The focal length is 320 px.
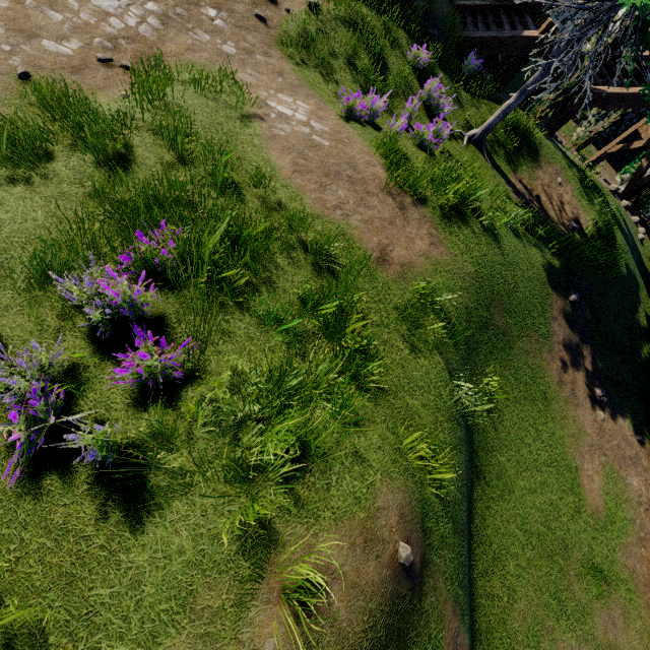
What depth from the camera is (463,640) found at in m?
3.59

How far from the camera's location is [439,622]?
3365mm

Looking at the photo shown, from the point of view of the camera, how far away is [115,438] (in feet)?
9.52

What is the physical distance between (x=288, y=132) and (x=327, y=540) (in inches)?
246

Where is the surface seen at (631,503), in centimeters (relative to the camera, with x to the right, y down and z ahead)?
(647, 377, 687)

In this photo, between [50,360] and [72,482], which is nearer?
[72,482]

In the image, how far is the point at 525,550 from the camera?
17.7 feet

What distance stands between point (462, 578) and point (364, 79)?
10.4 metres

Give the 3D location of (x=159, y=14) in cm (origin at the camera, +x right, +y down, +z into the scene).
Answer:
(-333, -627, 656)

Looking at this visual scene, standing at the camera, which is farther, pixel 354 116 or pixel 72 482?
pixel 354 116

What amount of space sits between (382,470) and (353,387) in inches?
35.4

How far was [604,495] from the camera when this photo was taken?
22.1 feet

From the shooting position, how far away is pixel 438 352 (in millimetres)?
4930

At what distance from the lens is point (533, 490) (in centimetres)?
604

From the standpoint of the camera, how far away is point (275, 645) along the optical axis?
244 cm

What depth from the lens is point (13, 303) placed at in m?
3.35

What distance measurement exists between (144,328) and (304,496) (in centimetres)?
220

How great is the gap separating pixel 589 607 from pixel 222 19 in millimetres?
13587

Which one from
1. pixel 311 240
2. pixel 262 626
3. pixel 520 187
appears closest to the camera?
pixel 262 626

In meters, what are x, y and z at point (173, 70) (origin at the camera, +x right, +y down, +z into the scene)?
(-2.93, -4.90, 6.27)

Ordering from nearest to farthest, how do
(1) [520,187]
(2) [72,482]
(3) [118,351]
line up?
(2) [72,482], (3) [118,351], (1) [520,187]

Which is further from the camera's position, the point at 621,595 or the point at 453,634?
the point at 621,595

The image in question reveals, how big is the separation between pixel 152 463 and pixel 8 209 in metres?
3.49
